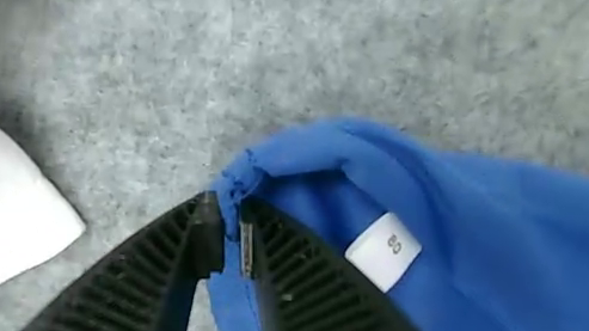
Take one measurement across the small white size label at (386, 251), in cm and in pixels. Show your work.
True size ≈ 1.4 cm
Endpoints: (365, 231), (406, 271)
Apparent size = √((406 - 365)² + (271 - 231)²) = 57 px
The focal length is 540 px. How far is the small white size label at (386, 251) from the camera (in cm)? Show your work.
Depth = focal length × true size / apparent size = 540 × 1.4 / 57 = 13.3 cm
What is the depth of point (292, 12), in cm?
13.0
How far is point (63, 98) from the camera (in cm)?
13.5
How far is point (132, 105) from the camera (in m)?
0.14
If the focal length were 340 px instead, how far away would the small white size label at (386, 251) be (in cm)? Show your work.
Depth = focal length × true size / apparent size = 340 × 1.4 / 57 = 8.4 cm
